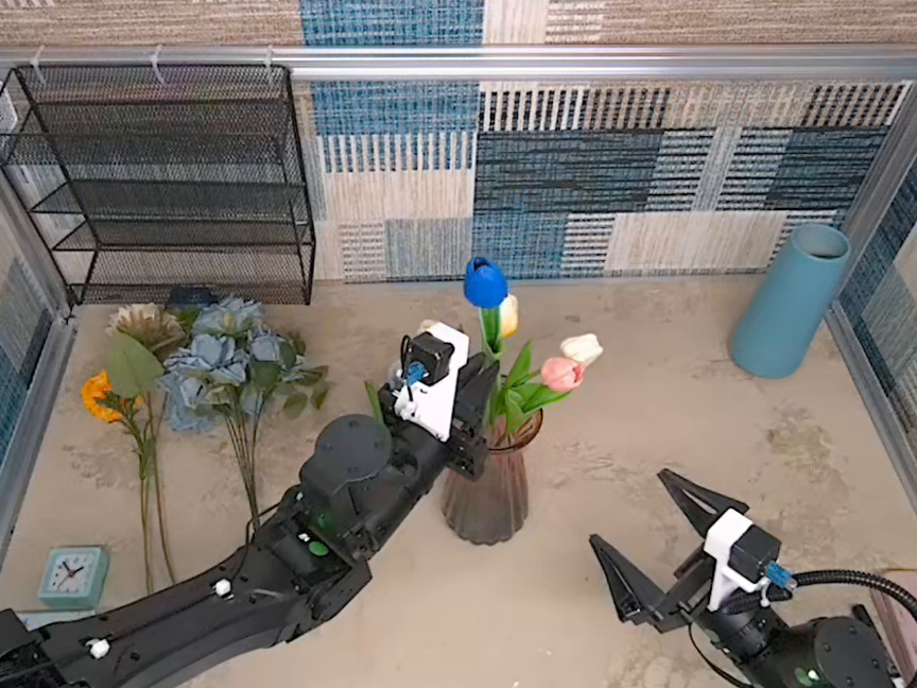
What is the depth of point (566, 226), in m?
1.22
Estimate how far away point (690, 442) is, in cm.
105.6
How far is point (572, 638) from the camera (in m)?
0.89
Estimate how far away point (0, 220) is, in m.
1.11
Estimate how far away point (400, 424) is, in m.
0.68
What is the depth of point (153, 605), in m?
0.52
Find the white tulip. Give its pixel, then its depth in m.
(582, 347), 0.839 m
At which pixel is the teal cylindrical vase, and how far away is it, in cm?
(784, 325), 105.8 cm
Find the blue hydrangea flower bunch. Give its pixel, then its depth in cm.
(228, 363), 100.5 cm
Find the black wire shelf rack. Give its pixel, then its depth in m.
(132, 176), 1.123 m
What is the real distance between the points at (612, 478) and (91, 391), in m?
0.69
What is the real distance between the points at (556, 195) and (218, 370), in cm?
54.7
